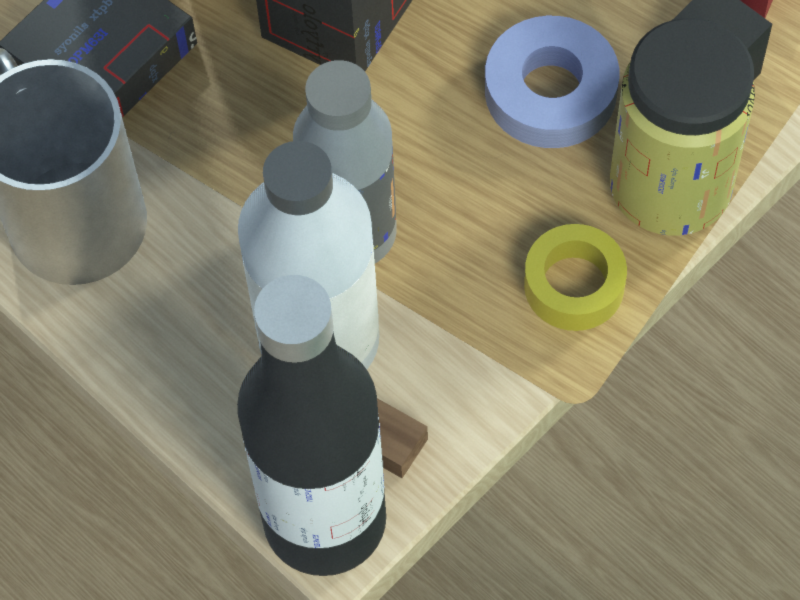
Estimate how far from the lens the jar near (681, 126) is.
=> 1014 millimeters.
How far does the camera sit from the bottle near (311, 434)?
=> 897 millimeters.
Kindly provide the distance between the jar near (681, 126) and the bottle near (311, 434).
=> 247 millimeters.
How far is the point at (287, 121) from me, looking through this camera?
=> 1147 millimeters.
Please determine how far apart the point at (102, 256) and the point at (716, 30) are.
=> 324 millimeters.
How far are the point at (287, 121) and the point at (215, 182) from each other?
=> 52 millimeters.
